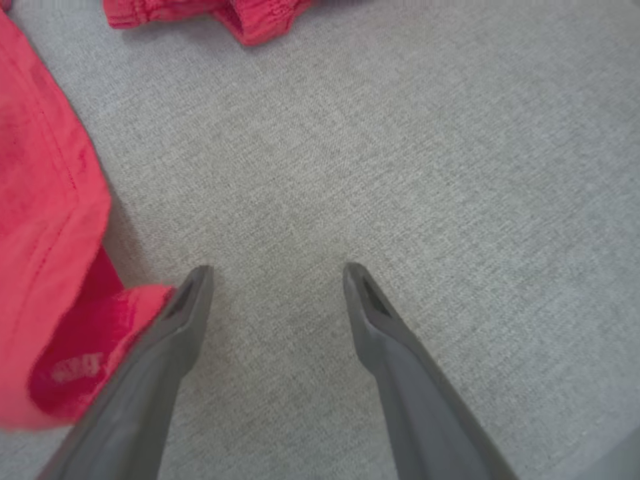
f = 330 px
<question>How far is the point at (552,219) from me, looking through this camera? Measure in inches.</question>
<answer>4.8 in</answer>
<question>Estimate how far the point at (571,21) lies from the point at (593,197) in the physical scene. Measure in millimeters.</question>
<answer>88 mm</answer>
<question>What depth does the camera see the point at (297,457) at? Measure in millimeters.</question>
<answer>94 mm</answer>
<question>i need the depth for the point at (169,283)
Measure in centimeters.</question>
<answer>11.1 cm</answer>
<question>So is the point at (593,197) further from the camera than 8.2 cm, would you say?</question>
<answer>Yes</answer>
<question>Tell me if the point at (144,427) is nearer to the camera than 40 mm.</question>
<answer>No</answer>
